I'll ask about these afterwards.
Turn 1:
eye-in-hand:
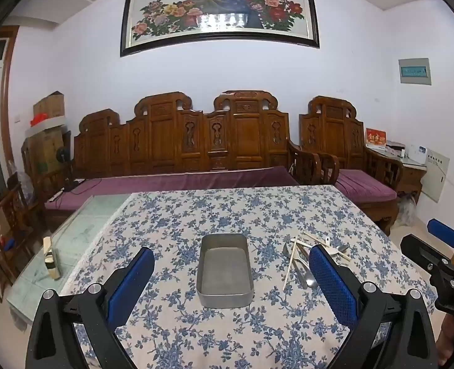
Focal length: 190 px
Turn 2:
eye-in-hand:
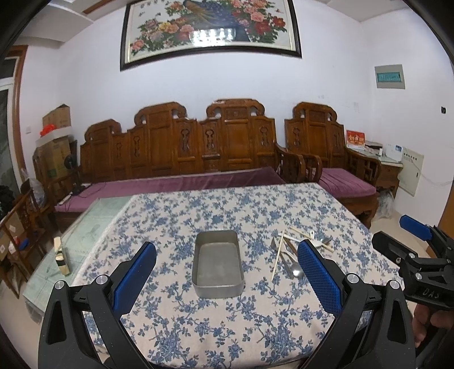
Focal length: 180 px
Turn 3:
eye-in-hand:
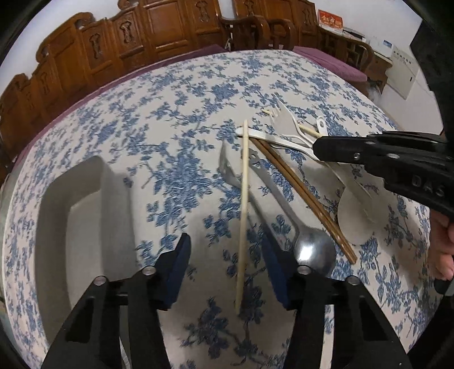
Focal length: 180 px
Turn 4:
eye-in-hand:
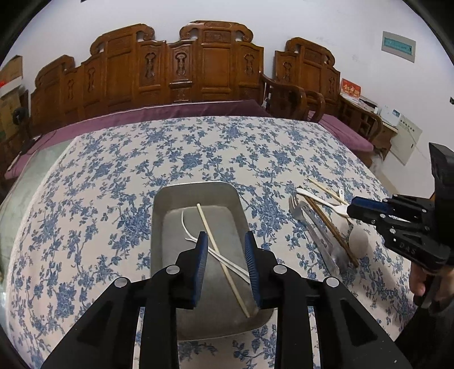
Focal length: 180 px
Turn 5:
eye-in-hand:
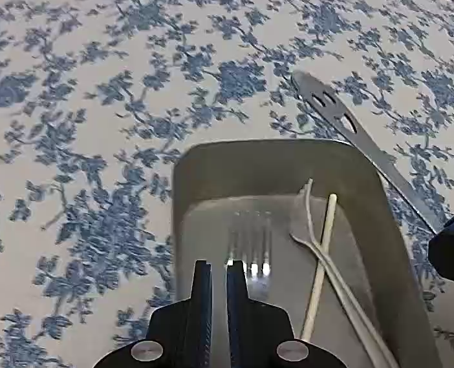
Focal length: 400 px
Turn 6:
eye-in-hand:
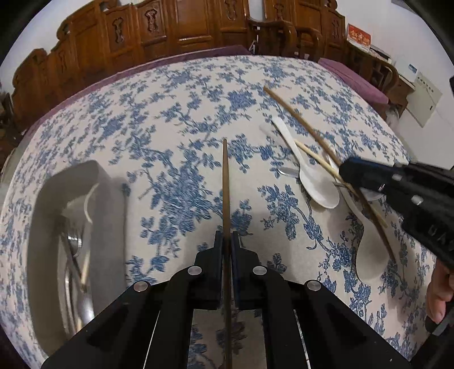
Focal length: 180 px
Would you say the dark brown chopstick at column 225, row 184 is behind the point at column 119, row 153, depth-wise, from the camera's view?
No
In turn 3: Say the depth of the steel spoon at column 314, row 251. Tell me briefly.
Estimated at 0.14m.
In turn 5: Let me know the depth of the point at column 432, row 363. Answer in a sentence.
It's 0.17m away.
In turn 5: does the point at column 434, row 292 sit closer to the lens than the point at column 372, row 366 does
No
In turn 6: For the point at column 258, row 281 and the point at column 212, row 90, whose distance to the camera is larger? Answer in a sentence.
I'd go with the point at column 212, row 90.
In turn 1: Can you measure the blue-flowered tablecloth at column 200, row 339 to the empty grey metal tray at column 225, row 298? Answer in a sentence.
I get 0.10m.
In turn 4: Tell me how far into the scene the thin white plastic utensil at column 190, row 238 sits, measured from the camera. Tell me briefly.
Depth: 0.25m.
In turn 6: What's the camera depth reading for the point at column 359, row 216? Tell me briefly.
Maybe 0.15m.
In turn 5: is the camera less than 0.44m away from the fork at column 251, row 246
Yes
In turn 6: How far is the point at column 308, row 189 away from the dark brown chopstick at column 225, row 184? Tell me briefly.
0.09m or so.
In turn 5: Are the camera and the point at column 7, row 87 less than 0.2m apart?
No
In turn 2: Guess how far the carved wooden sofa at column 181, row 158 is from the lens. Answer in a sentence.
The depth is 1.50m.
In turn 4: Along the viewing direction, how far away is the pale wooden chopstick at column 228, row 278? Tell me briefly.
Somewhere near 0.21m.
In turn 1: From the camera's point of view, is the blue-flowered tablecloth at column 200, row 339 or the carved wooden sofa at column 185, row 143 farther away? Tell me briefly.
Looks like the carved wooden sofa.
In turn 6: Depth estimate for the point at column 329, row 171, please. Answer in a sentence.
The point at column 329, row 171 sits about 0.19m away.
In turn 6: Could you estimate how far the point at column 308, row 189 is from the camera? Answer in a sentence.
The camera is 0.17m from the point at column 308, row 189.
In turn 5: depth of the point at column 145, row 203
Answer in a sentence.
It's roughly 0.27m from the lens.
